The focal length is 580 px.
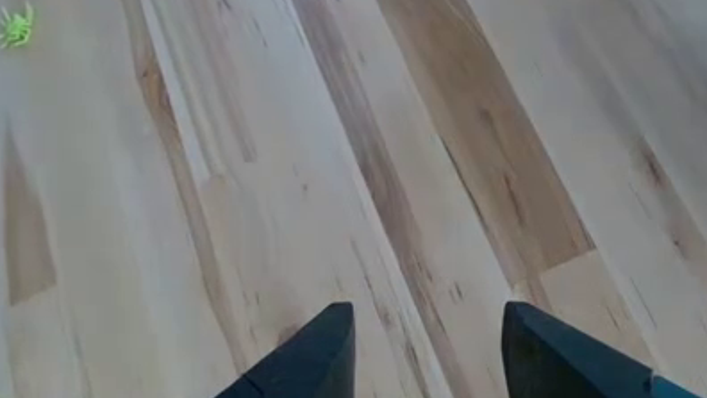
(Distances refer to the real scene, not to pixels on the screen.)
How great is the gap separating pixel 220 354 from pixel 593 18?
256mm

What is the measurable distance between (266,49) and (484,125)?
13.4 centimetres

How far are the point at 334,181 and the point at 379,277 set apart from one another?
57 mm

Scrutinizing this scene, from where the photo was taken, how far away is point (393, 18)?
325 millimetres

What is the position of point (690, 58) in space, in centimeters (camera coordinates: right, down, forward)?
(16.4, -6.9, 27.7)

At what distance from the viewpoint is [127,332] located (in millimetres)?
311

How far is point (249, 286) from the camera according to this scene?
0.987 feet

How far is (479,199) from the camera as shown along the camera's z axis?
0.929ft

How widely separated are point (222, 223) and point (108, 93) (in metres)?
0.118

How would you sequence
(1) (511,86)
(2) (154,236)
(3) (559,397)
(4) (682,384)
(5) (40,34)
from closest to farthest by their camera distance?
(3) (559,397)
(4) (682,384)
(1) (511,86)
(2) (154,236)
(5) (40,34)

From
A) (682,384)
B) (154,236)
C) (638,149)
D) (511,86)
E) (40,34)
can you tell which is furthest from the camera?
(40,34)

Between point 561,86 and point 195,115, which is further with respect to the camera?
point 195,115

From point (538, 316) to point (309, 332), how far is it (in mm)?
38

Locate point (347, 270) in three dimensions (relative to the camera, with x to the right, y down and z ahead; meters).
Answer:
(-0.003, 0.036, 0.290)

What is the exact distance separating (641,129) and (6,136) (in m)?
0.366

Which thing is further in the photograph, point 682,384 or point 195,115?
point 195,115

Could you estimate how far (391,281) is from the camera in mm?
283

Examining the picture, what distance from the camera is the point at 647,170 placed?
267 mm

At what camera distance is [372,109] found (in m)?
0.312

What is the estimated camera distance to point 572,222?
26.9 centimetres

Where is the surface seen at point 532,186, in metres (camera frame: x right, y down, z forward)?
(0.087, -0.006, 0.278)

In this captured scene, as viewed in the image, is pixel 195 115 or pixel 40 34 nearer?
pixel 195 115

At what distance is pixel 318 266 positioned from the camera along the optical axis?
0.294 meters
